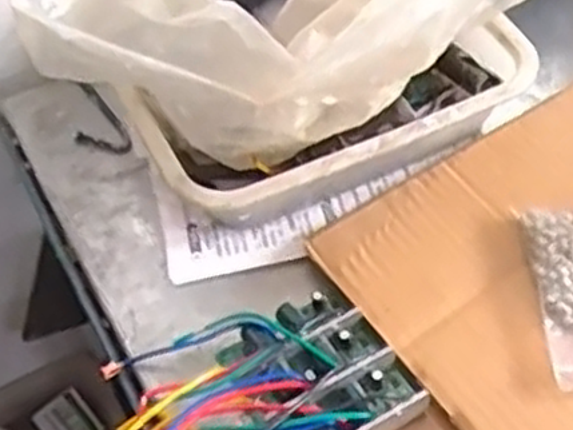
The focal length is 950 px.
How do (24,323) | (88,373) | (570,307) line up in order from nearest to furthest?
(570,307) < (24,323) < (88,373)

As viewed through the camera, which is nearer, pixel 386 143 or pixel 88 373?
pixel 386 143

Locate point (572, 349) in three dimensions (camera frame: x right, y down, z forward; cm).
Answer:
(15.7, 7.4, 51.2)

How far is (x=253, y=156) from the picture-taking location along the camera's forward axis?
0.570m

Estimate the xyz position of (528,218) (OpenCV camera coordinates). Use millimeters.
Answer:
(146, 2, 564)

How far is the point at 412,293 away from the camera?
0.533 meters

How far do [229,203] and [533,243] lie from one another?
0.180m

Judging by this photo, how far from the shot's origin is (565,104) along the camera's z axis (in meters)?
0.626

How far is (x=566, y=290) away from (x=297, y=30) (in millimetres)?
214

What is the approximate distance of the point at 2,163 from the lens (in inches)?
28.97

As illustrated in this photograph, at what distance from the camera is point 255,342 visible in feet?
1.757

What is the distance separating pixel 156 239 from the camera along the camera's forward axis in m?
0.600

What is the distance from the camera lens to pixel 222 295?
567mm

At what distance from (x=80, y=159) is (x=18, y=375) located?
398 millimetres

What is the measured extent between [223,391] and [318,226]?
136 millimetres

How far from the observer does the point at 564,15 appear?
77.0cm

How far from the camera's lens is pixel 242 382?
508 millimetres

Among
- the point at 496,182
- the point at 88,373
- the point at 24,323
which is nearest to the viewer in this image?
the point at 496,182

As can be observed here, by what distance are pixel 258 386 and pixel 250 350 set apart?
0.104 feet

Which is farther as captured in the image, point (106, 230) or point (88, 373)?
point (88, 373)

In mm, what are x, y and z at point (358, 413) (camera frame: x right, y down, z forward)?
(38, 105, 498)
